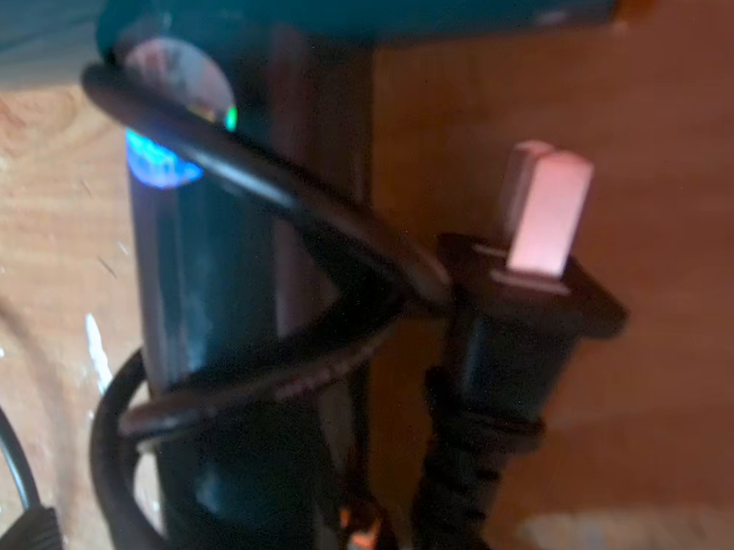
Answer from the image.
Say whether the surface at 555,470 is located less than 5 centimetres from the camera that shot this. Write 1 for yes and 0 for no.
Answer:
0
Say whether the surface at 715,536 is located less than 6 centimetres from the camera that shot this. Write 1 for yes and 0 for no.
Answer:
0
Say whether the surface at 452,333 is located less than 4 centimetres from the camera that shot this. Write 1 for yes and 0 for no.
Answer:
0
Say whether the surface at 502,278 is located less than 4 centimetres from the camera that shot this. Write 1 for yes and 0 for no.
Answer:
0
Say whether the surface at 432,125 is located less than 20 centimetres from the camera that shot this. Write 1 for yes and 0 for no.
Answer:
1
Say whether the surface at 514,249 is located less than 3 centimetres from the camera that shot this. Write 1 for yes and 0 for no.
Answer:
0
